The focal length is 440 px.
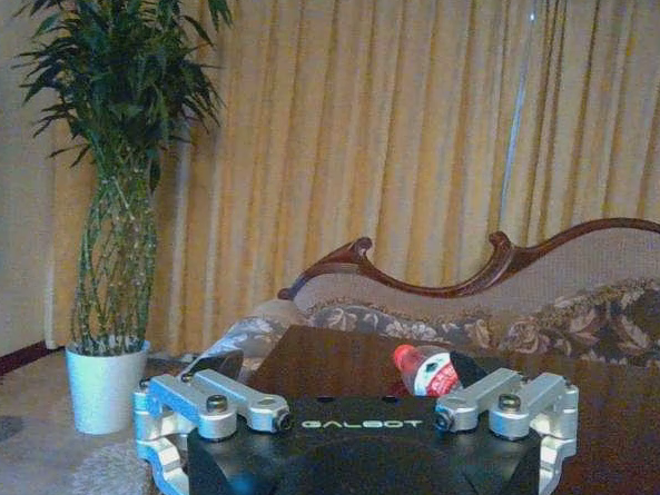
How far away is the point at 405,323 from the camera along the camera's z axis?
5.288 ft

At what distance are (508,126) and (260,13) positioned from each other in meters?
1.410

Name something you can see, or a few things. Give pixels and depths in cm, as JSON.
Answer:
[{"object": "bottle", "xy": [426, 369], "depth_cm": 44.2}, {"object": "potted plant", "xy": [114, 207], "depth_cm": 174.2}]

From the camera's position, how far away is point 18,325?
230.2cm

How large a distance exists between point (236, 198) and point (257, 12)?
3.213ft

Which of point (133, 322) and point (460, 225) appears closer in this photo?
point (133, 322)

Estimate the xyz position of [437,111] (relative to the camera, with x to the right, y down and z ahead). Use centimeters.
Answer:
(55.5, -69.9, 227.0)

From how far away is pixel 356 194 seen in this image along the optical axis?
233.7 centimetres

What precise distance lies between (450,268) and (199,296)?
138.6 centimetres

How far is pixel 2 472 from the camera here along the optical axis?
1.467 meters

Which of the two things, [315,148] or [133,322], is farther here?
[315,148]

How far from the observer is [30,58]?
2.164 m

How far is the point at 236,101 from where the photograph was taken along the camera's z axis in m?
2.351

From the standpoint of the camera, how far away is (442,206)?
2.303 metres

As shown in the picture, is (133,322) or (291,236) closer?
(133,322)

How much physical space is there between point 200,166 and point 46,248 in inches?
40.02

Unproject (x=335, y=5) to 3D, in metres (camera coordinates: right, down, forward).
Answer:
(0.028, -1.254, 2.276)

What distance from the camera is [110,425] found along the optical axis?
68.83 inches
